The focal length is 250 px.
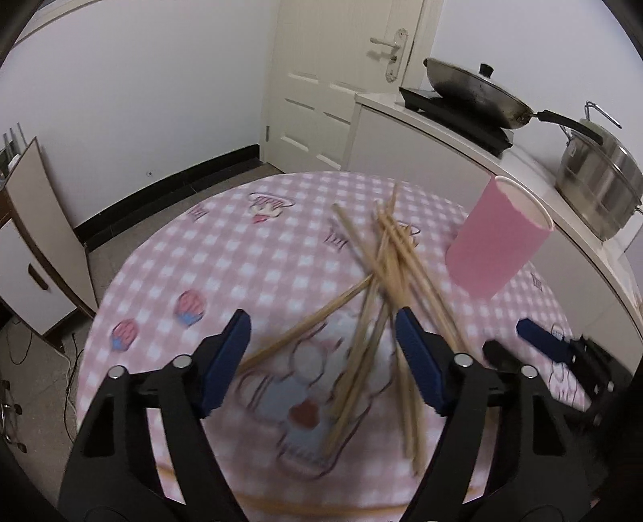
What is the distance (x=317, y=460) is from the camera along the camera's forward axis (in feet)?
0.379

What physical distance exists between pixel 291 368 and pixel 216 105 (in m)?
1.529

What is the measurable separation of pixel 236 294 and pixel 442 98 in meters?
0.654

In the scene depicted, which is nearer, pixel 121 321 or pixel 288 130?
pixel 121 321

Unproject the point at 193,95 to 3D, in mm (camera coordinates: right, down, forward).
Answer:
(-724, -844, 1051)

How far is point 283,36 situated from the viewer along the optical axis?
3.331ft

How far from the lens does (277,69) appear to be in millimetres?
1179

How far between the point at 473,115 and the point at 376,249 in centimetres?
48.8

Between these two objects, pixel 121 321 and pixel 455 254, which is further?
pixel 455 254

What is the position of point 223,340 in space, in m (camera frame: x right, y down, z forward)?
(-0.040, 0.037, 0.088)

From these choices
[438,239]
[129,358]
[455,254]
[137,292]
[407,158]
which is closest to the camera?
[129,358]

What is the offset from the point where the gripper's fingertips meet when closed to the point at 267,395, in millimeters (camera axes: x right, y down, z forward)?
(-37, 65, 13)

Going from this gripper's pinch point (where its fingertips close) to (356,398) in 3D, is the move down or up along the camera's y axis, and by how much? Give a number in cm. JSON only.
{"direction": "down", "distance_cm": 7.1}

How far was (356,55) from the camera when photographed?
2.821ft

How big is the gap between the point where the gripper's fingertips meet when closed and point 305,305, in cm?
6.9

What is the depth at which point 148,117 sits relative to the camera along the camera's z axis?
0.929m

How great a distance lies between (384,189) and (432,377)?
30.1cm

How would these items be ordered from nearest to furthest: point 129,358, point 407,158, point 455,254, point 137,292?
point 129,358, point 137,292, point 455,254, point 407,158

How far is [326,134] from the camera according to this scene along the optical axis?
1226mm

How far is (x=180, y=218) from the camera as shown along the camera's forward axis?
0.239m

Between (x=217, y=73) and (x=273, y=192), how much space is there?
4.318 feet

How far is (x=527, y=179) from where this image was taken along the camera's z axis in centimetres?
37.4

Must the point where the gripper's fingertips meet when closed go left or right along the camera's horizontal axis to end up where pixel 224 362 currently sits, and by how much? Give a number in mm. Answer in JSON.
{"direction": "left", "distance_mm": 37}

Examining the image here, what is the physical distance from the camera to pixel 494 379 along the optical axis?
0.200 feet

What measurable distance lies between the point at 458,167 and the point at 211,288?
1.538ft

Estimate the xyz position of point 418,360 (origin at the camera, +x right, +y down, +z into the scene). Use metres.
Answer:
(0.035, 0.042, 0.080)
